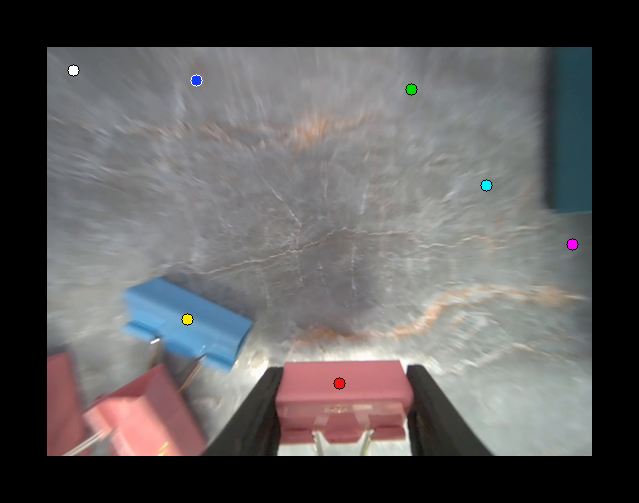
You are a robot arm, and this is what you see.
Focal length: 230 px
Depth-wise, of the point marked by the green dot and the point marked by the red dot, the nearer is the point marked by the red dot.
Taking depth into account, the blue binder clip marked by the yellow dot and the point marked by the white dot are one hundred nineteen millimetres apart.
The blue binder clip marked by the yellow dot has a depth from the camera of one hundred six millimetres.
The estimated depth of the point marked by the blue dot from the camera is one hundred fifteen millimetres.
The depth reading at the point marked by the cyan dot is one hundred twenty-one millimetres.
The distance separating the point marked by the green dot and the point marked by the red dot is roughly one hundred thirty-four millimetres.
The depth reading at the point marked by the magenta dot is one hundred twenty-four millimetres.
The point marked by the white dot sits one hundred fourteen millimetres from the camera.
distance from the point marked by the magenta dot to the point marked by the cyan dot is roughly sixty-five millimetres
